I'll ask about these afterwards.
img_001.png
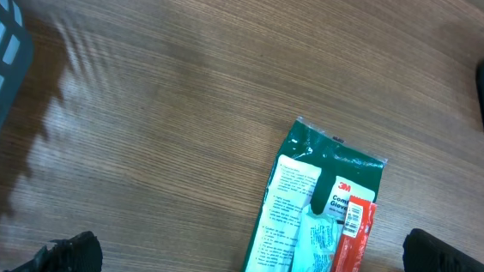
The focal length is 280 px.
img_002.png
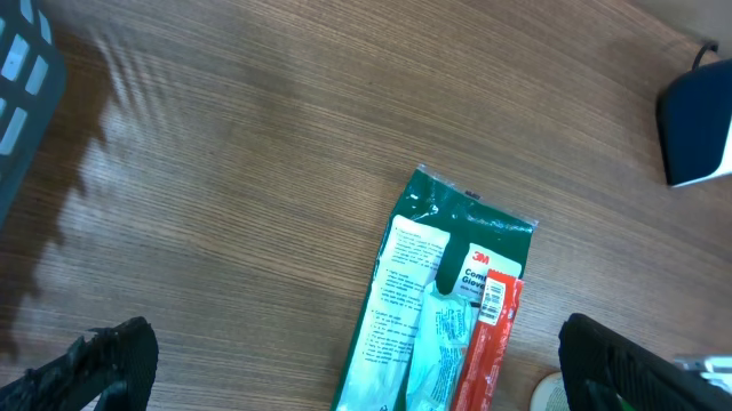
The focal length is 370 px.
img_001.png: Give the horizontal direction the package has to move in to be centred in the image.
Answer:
left
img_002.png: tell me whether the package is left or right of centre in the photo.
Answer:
right
